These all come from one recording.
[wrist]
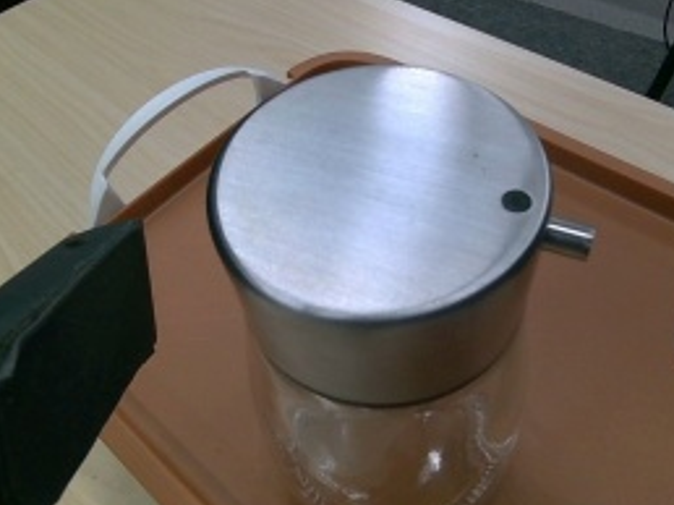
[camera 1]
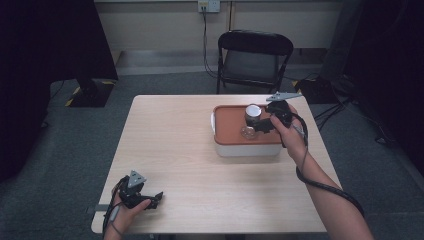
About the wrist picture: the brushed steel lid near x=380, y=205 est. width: 4.5 cm.
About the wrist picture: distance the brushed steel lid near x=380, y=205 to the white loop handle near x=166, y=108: 15.6 cm.
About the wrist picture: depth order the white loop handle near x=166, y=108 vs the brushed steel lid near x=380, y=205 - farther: The white loop handle.
